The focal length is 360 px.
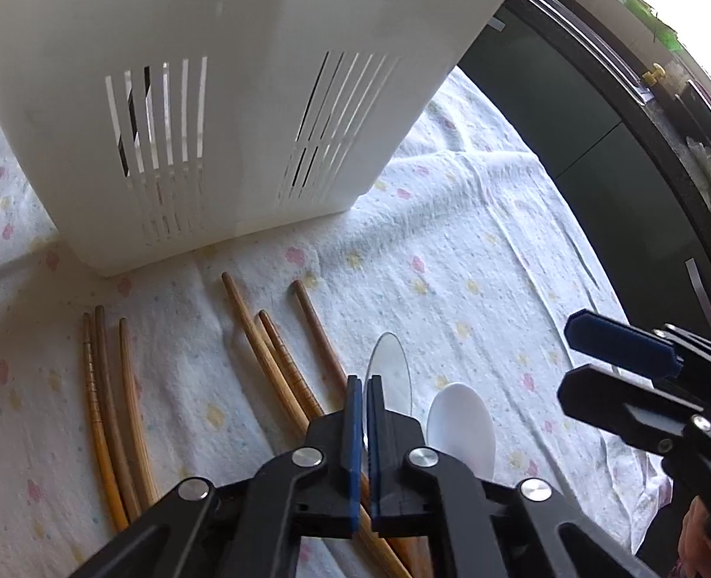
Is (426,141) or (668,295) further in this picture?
(668,295)

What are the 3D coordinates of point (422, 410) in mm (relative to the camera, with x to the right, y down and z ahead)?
(30, 54, 151)

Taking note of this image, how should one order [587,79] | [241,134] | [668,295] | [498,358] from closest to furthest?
[241,134] < [498,358] < [587,79] < [668,295]

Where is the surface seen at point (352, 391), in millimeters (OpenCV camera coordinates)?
(-1, 32, 111)

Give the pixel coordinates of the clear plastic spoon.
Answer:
[390, 371]

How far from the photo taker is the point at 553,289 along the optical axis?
214 mm

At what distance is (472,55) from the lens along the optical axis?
1.665 ft

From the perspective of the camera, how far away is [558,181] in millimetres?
520

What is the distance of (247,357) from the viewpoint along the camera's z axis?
0.135 m

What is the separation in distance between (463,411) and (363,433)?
66mm

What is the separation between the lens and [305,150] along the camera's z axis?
0.372 ft

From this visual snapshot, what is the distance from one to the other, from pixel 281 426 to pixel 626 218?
0.586 meters

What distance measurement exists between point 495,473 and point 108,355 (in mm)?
181

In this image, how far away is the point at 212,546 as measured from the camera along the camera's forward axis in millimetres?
58

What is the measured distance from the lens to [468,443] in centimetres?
14.0

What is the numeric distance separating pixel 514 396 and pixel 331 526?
138 mm

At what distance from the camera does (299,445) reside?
128 mm

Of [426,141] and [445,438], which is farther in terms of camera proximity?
[426,141]
